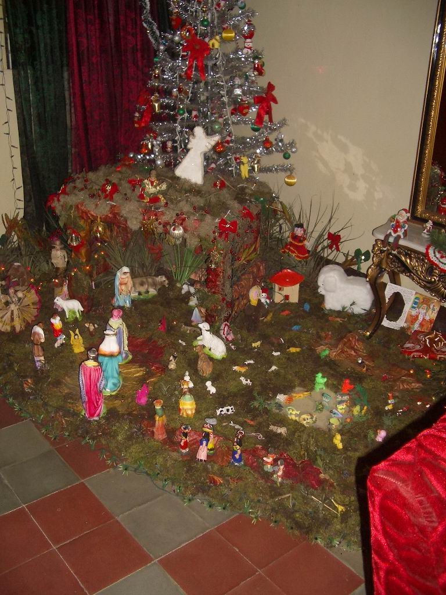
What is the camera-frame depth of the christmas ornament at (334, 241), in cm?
458.0
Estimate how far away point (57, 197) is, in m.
3.52
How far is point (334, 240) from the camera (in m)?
4.56
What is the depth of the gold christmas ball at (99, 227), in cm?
340.0
